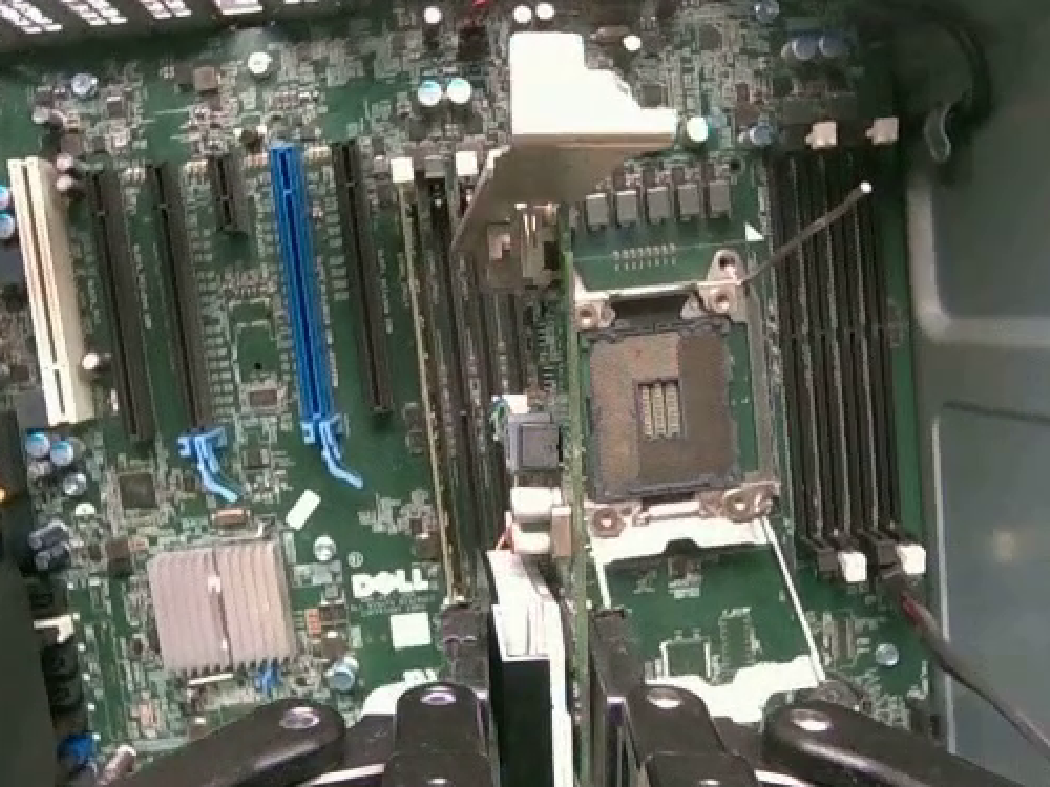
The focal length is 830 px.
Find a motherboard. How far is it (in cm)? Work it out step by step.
Location: (290, 408)
Endpoints: (26, 439), (905, 313)
Span in pixels = sqrt((905 - 26)^2 + (439 - 313)^2) = 888 px
Physical span: about 30.3 cm
Depth = focal length * physical span / span in pixels = 830 * 30.3 / 888 = 28.3 cm
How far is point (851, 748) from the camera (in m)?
0.095
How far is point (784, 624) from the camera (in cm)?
29.6
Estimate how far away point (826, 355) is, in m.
0.285
